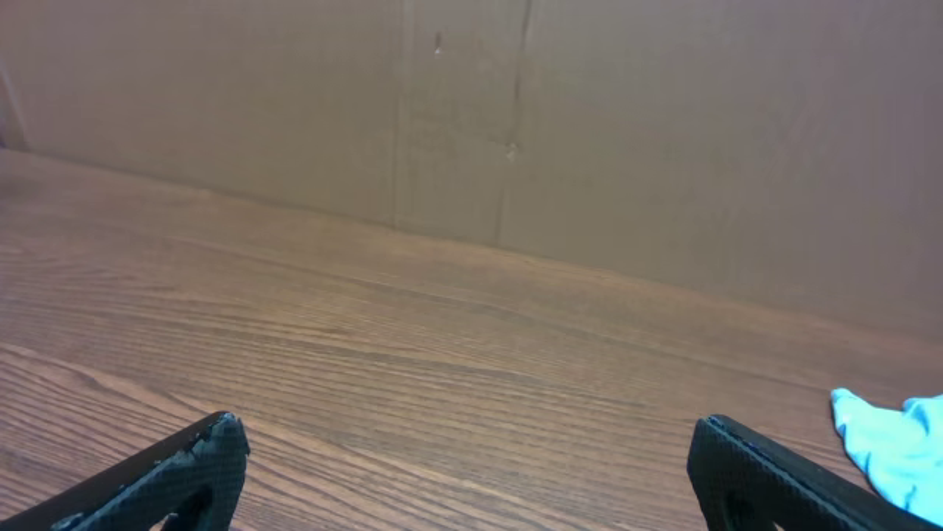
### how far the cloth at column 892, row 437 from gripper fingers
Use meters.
0.446 m.

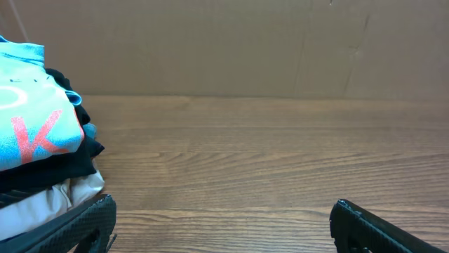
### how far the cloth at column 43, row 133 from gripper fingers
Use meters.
0.192 m.

